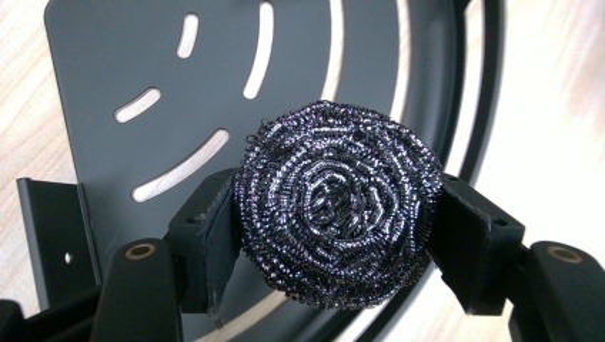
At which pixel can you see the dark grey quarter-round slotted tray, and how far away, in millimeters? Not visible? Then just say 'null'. (107, 64), 158 mm
